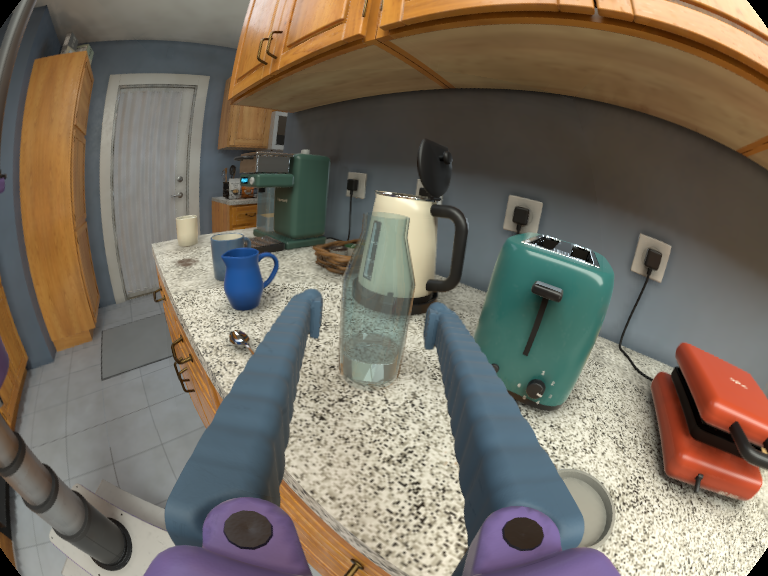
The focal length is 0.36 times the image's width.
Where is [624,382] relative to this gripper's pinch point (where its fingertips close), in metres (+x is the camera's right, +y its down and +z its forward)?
(0.439, 0.135, 0.046)

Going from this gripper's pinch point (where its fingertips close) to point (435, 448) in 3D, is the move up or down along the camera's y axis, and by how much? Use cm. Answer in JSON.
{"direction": "down", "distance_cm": 12.9}

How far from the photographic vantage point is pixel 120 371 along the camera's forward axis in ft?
3.89

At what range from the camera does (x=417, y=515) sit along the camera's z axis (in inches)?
6.93

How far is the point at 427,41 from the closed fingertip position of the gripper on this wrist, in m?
0.49

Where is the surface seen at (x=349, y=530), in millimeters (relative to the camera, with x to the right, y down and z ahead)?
(-27, 188, 158)

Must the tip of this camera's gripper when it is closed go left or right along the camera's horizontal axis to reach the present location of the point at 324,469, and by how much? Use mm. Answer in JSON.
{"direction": "left", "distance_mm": 42}

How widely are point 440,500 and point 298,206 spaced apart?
31.66 inches

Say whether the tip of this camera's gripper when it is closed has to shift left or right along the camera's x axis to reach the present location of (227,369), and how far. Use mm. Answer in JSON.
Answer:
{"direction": "left", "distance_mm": 190}

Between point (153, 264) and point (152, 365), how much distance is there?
133.8 centimetres

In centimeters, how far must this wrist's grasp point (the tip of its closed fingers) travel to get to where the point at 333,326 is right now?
16.8

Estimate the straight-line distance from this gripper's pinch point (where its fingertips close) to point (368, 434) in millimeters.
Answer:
124

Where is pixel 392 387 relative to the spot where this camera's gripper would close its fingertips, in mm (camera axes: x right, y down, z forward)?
(22, 90, 30)

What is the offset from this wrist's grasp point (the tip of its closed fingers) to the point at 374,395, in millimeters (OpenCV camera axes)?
(0, 94, 13)

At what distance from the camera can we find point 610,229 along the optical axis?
451 millimetres

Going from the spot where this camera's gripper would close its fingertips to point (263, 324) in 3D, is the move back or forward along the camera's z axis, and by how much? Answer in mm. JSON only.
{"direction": "forward", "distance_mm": 123}

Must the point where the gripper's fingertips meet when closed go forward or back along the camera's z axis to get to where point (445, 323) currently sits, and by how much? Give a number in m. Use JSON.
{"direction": "back", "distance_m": 0.059}

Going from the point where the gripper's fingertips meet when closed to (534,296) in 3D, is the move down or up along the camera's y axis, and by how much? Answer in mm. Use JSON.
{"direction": "up", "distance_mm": 24}

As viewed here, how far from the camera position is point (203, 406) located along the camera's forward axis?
0.64 metres

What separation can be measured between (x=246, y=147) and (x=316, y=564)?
2.99 m
